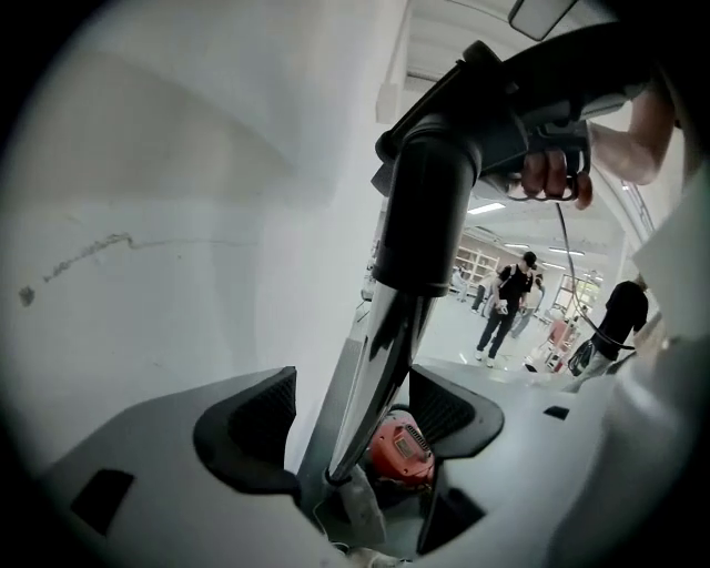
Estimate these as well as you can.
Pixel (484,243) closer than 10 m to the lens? Yes.
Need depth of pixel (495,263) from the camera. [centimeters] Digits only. 463
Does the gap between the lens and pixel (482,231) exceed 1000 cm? No.
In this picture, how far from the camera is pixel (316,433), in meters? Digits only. 0.75
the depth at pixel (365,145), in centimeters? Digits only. 39
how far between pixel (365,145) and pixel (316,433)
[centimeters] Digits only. 130
